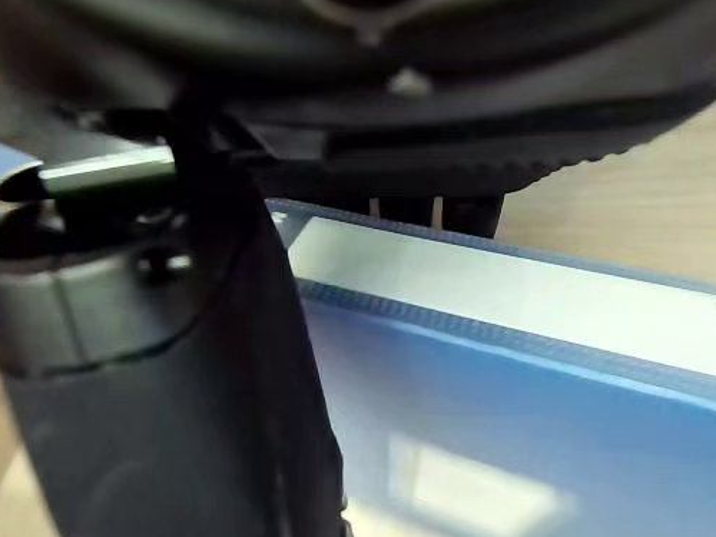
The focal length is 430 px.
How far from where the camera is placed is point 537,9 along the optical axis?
0.133 ft

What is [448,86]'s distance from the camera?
5.1cm

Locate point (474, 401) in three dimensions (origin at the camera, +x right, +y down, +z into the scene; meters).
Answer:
(0.028, 0.032, 0.103)

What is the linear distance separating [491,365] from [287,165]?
0.051 metres

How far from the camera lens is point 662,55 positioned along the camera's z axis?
4.6 centimetres

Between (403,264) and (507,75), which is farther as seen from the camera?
(403,264)

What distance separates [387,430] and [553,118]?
117 millimetres

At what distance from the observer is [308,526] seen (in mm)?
60

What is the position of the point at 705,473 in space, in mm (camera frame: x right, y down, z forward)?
(78, 46, 97)

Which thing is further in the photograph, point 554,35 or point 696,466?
point 696,466

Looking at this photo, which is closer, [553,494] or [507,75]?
[507,75]

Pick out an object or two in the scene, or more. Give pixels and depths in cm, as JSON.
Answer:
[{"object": "folder", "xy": [593, 450], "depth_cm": 10.4}]

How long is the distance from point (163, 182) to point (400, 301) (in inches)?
2.05

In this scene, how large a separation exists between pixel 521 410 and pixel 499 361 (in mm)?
27

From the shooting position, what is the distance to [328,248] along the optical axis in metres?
0.100

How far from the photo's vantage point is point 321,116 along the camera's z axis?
0.176 ft

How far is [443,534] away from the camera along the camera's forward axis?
0.727 ft

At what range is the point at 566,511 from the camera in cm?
14.5
